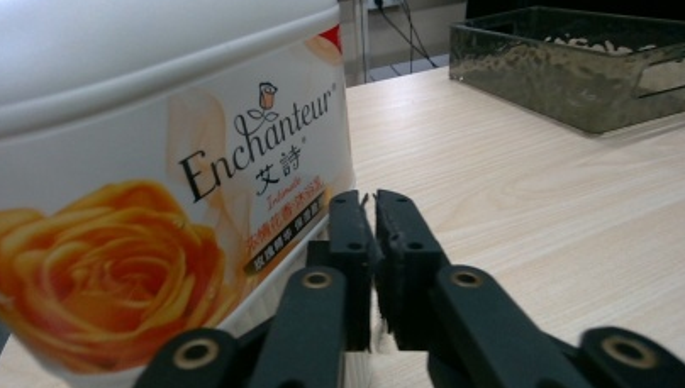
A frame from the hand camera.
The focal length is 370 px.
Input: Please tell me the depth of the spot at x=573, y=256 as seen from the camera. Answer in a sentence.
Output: The z-distance from the camera to the spot at x=573, y=256 is 23.3 cm.
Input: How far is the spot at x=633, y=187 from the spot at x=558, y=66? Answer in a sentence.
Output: The straight-line distance between the spot at x=633, y=187 and the spot at x=558, y=66 is 13.9 cm.
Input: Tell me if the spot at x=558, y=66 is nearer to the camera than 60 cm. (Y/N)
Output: Y
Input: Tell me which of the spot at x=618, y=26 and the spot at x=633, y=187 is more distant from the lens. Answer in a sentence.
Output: When the spot at x=618, y=26 and the spot at x=633, y=187 are compared by camera distance, the farther is the spot at x=618, y=26.
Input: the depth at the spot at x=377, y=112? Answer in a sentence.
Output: The picture puts the spot at x=377, y=112 at a depth of 45.9 cm.
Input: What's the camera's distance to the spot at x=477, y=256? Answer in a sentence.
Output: Seen from the camera, the spot at x=477, y=256 lies at a depth of 23.9 cm.
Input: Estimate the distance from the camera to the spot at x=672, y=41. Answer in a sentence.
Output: The picture puts the spot at x=672, y=41 at a depth of 40.7 cm.
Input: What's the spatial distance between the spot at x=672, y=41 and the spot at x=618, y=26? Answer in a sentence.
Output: The distance of the spot at x=672, y=41 from the spot at x=618, y=26 is about 6.3 cm.
